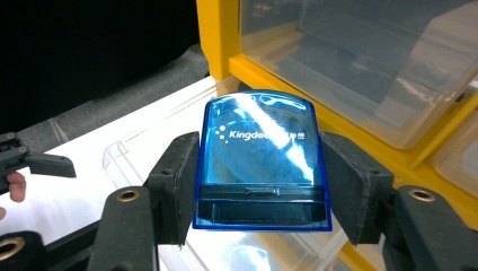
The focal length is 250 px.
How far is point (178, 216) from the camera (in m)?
0.074
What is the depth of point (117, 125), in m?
0.417
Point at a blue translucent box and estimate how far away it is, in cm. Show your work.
Location: (263, 190)
Opposite edges: (200, 159), (324, 161)
Size in the image = √((324 - 200)² + (161 - 159)²) = 124 px
Real size ≈ 4.8 cm
Distance from the camera = focal length × real size / size in the image = 250 × 4.8 / 124 = 9.7 cm
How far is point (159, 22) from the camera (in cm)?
137.3
